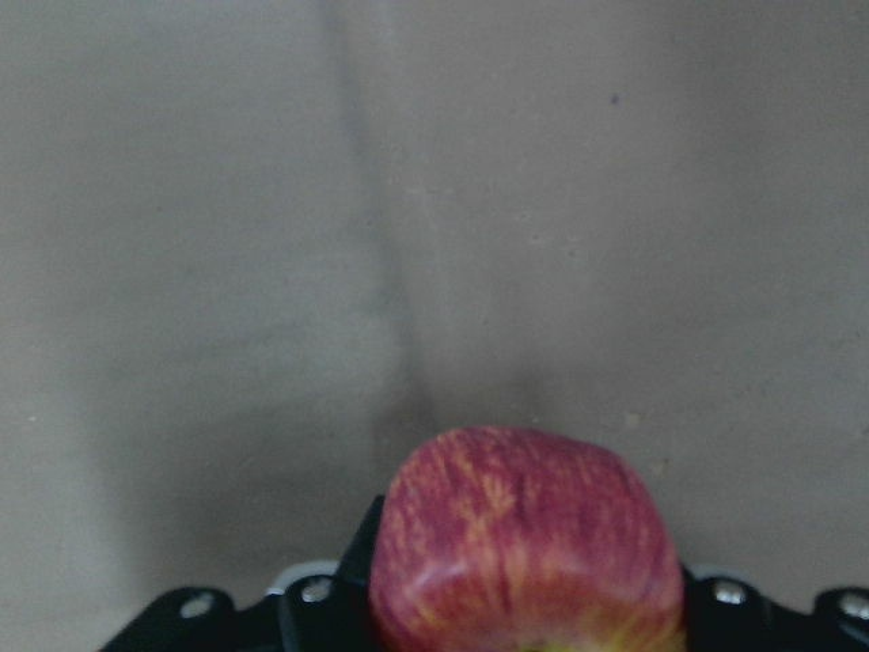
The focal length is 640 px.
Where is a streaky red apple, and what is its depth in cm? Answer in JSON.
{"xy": [523, 542], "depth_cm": 10.3}
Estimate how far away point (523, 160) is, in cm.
15.5
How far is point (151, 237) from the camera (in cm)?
16.3
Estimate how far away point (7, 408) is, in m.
0.173
